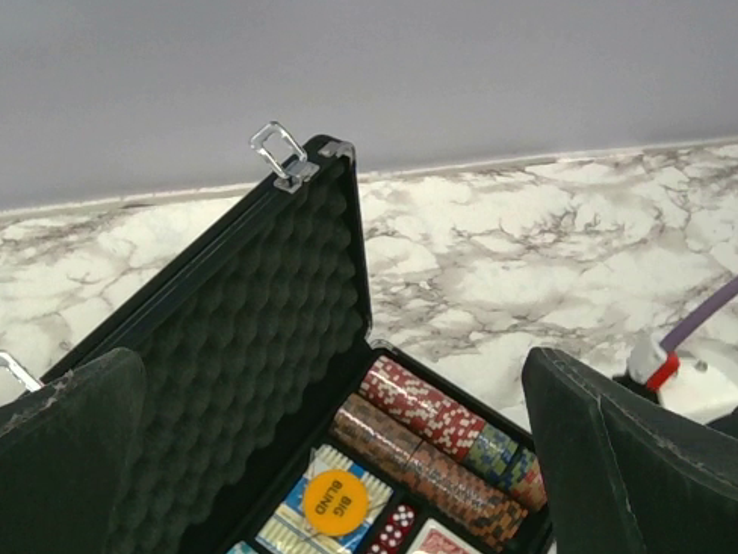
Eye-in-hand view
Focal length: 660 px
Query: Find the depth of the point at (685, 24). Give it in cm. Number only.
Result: 67.8
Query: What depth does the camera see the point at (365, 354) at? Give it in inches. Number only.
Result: 22.2
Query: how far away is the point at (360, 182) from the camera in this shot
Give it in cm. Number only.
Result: 73.2
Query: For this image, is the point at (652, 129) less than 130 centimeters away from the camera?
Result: Yes.
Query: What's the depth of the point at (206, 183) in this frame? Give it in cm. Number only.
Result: 70.1
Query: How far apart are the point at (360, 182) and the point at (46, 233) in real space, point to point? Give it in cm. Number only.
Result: 32.9
